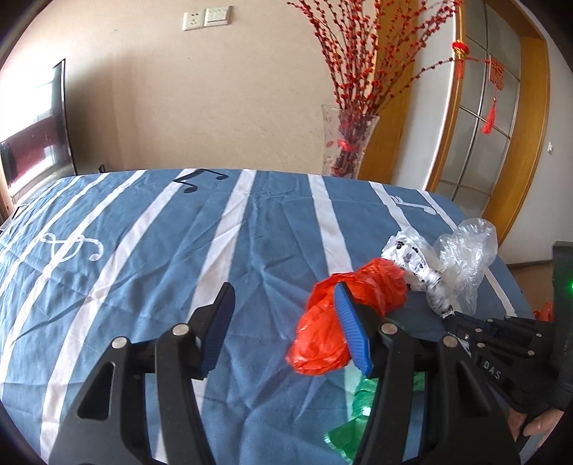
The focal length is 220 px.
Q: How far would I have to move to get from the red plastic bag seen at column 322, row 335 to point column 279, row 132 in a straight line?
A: 74.3 centimeters.
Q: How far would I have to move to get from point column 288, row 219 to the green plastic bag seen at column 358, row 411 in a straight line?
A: 24.2 centimeters.
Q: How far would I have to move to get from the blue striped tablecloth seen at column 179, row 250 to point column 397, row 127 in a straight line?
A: 81.4 centimeters.
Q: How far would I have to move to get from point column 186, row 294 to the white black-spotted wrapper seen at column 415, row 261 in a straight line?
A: 23.5 centimeters.
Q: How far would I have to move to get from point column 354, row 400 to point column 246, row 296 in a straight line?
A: 13.0 centimeters.
